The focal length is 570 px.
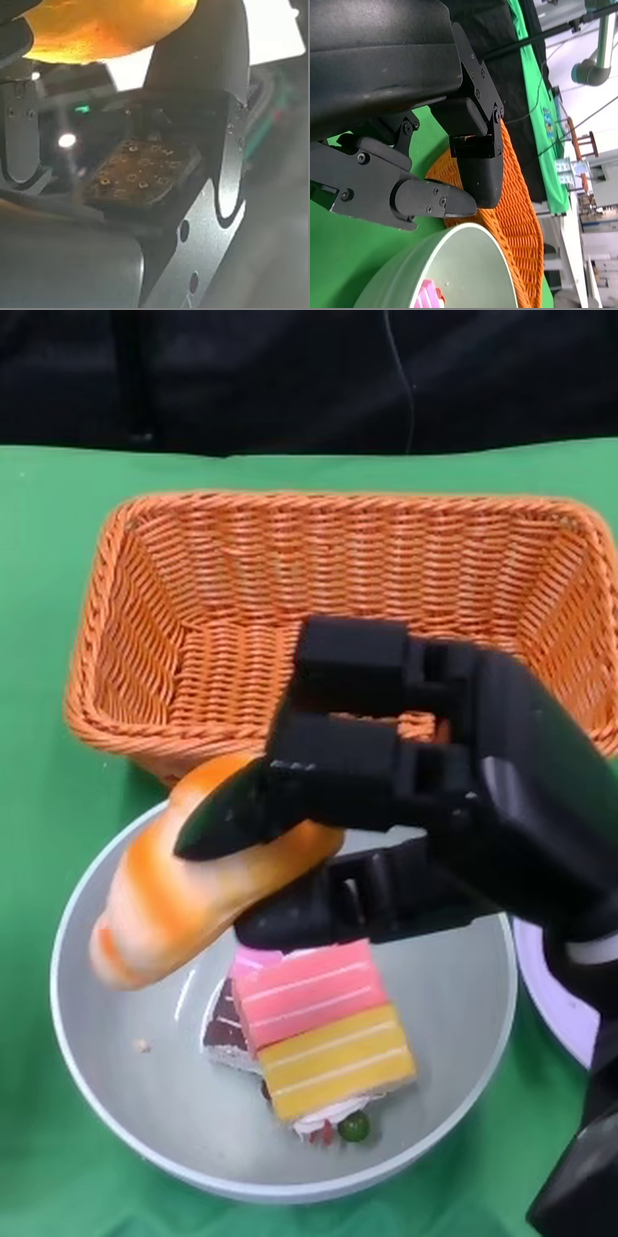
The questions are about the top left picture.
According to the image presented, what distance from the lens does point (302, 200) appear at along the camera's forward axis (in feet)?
12.544

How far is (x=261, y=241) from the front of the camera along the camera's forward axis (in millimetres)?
3746

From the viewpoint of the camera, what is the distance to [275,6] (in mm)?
2517

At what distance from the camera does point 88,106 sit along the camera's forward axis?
6.451m
